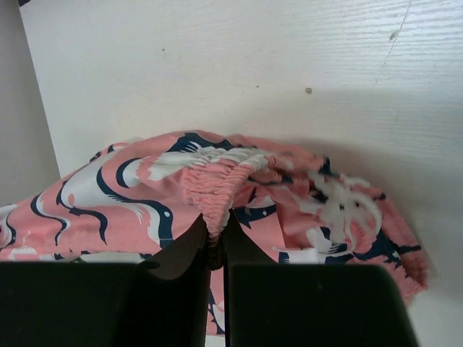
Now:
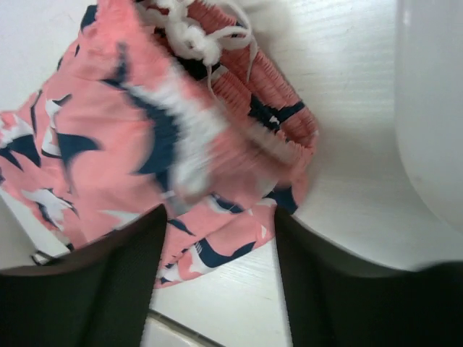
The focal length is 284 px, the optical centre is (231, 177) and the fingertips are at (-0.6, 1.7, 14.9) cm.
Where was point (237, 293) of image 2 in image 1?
out of view
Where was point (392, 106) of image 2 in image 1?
out of view
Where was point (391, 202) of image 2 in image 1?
out of view
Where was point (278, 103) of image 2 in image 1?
[399, 241]
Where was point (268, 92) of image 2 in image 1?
[393, 233]
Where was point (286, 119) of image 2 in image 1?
[403, 253]
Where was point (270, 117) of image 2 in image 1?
[393, 252]
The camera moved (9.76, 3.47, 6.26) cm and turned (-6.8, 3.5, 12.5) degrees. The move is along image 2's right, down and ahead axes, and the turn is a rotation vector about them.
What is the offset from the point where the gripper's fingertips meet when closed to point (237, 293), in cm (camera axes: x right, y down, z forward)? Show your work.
Same point in image 1: out of view, so can't triangulate
Depth ~ 33.1 cm
Right of the camera = (x - centre x) * depth / focal length = (237 - 231) * 33.1 / 284 = 0.7 cm
Down from the camera = (y - centre y) * depth / focal length = (293 - 177) * 33.1 / 284 = 13.5 cm
From the fingertips = (right, down, depth) - fingertips = (0.7, 13.5, 33.1) - (-0.6, 1.7, 14.9) = (1.3, 11.8, 18.2) cm
Between the fingers? no
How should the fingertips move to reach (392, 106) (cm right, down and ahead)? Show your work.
Same point in image 1: out of view, so can't triangulate
Depth ~ 15.0 cm
Right of the camera = (x - centre x) * depth / focal length = (392 - 231) * 15.0 / 284 = 8.5 cm
Down from the camera = (y - centre y) * depth / focal length = (106 - 177) * 15.0 / 284 = -3.8 cm
From the fingertips = (right, down, depth) - fingertips = (8.5, -3.8, 15.0) - (-0.6, 1.7, 14.9) = (9.1, -5.5, 0.1) cm
Between the fingers? no
